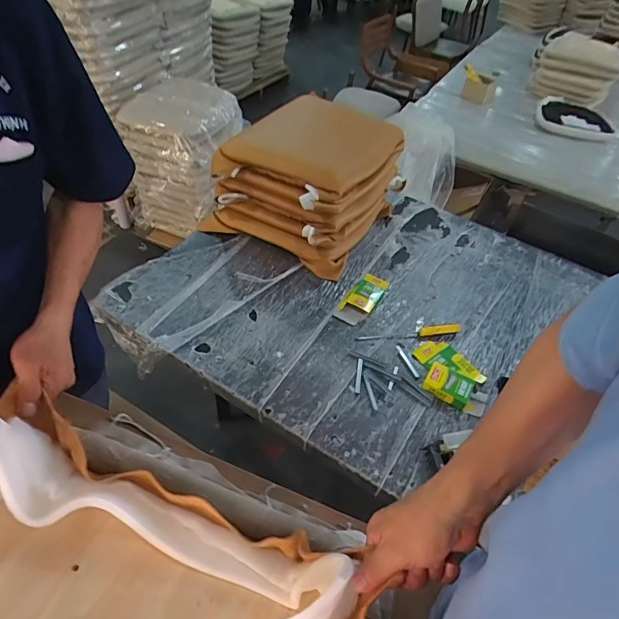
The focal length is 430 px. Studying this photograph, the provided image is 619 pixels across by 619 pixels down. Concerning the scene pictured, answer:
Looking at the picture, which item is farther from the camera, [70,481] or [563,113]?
[563,113]

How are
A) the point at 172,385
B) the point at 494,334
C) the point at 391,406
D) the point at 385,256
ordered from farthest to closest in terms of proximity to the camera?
the point at 172,385, the point at 385,256, the point at 494,334, the point at 391,406

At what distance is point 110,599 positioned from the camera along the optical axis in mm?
457

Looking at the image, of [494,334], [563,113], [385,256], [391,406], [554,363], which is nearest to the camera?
[554,363]

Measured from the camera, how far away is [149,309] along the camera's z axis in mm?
1157

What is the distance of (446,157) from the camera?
2.064 m

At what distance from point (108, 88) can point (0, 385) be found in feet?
7.118

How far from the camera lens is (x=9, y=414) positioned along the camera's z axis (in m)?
0.506

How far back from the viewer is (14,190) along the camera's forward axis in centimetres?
48.9

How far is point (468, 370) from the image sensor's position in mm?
1114

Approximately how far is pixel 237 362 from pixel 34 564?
64.1cm

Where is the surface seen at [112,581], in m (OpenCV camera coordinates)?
(-0.213, 0.295, 0.466)

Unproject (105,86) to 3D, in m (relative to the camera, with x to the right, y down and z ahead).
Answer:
(-1.034, -1.130, 2.184)

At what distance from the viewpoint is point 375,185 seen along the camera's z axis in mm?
1304

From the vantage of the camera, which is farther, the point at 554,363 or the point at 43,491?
the point at 43,491

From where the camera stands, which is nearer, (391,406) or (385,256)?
(391,406)

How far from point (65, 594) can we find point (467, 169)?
2244 mm

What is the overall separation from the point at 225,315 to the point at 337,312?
308 millimetres

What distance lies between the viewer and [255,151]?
1226 mm

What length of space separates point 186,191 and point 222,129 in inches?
13.35

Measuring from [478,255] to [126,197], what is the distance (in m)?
1.909

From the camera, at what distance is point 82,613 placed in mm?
446

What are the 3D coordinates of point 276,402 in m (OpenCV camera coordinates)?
(-0.077, 0.218, 1.010)
